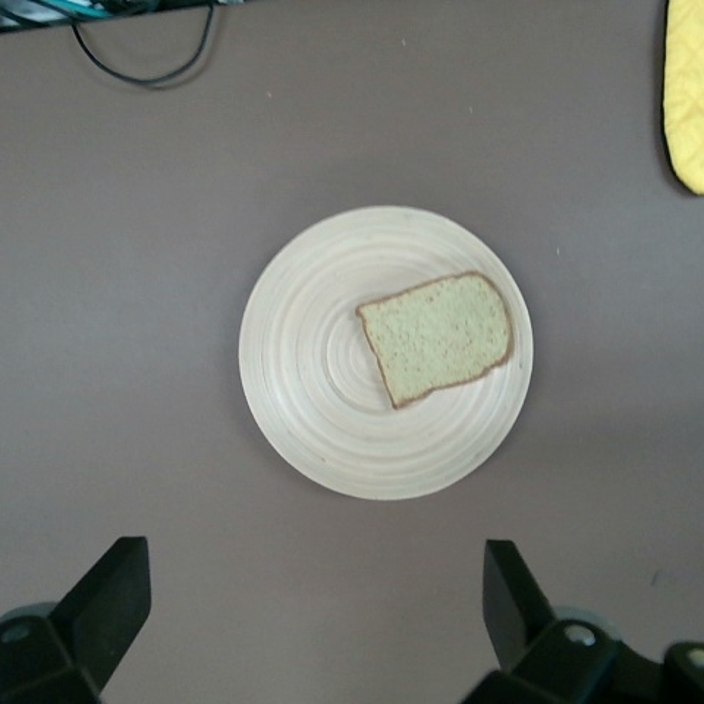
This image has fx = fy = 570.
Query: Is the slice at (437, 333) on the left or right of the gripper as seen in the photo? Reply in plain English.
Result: Should be right.
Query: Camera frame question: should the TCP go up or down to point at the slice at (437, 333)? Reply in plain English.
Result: Shift up.
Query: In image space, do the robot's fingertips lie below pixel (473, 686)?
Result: No.
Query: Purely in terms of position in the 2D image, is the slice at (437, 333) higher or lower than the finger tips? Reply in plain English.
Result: In the 2D image, the slice at (437, 333) appears higher than the finger tips.
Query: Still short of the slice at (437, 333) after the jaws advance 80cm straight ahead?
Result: No.
